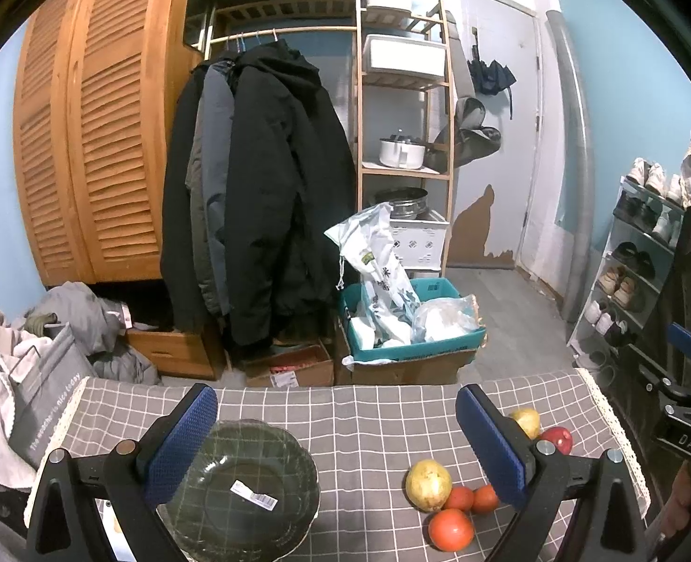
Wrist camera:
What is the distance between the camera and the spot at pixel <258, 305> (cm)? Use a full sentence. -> The camera sees the spot at pixel <258, 305> at a depth of 66.0 cm.
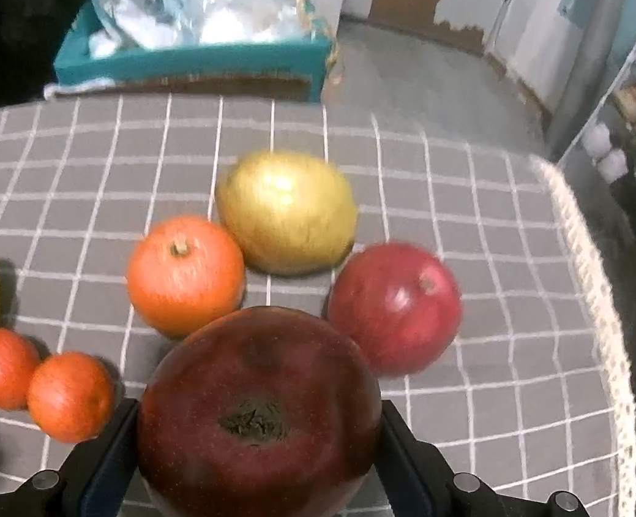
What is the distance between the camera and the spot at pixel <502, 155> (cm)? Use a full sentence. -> The camera sees the spot at pixel <502, 155> at a depth of 29.9 cm.
